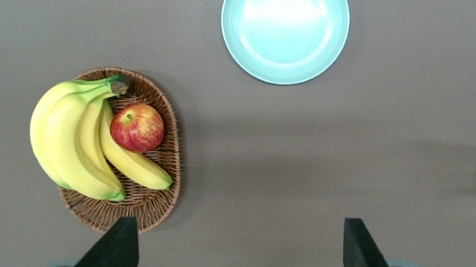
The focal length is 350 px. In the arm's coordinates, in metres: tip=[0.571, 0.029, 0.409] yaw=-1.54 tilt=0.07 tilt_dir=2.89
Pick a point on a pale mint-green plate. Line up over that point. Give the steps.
Pale mint-green plate: pixel (285, 6)
Spot straight below the gripper: (262, 93)
Error right in the picture ≈ 0.039 m
Error up in the picture ≈ 0.139 m
Picture right, in the arm's axes = (cos(yaw), sin(yaw)) = (cos(-1.54), sin(-1.54)) = (0.031, -1.000)
Picture up, in the arm's axes = (-sin(yaw), cos(yaw)) = (1.000, 0.031)
Move = error right × picture right + error up × picture up = 0.039 × (0.031, -1.000) + 0.139 × (1.000, 0.031) = (0.140, -0.035) m
Target = tip + move = (0.571, 0.029) + (0.140, -0.035) = (0.711, -0.006) m
Distance to move = √(0.140² + (-0.035)²) = 0.144 m
Lined up before moving (within 0.02 m)? 0.144 ≥ 0.02, so no
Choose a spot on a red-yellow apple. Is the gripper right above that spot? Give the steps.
Red-yellow apple: pixel (138, 126)
Spot straight below the gripper: (262, 93)
Error right in the picture ≈ -0.181 m
Error up in the picture ≈ -0.033 m
Picture right, in the arm's axes = (cos(yaw), sin(yaw)) = (cos(-1.54), sin(-1.54)) = (0.031, -1.000)
Picture up, in the arm's axes = (-sin(yaw), cos(yaw)) = (1.000, 0.031)
Move = error right × picture right + error up × picture up = -0.181 × (0.031, -1.000) + (-0.033) × (1.000, 0.031) = (-0.039, 0.180) m
Target = tip + move = (0.571, 0.029) + (-0.039, 0.180) = (0.532, 0.209) m
Distance to move = √((-0.039)² + 0.180²) = 0.184 m
Lined up (within 0.02 m)? 0.184 ≥ 0.02, so no
